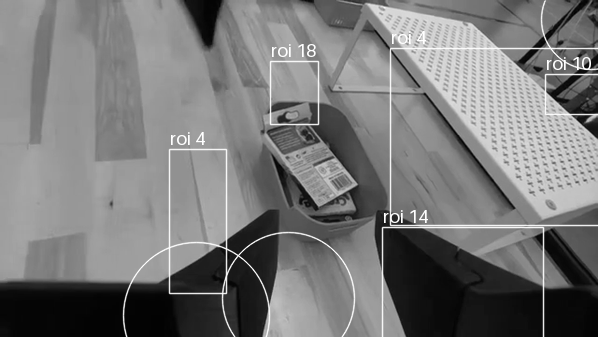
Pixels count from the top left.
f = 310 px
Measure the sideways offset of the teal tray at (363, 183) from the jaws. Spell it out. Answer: Right by six centimetres.
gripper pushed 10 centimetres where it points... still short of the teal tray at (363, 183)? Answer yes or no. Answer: Yes.
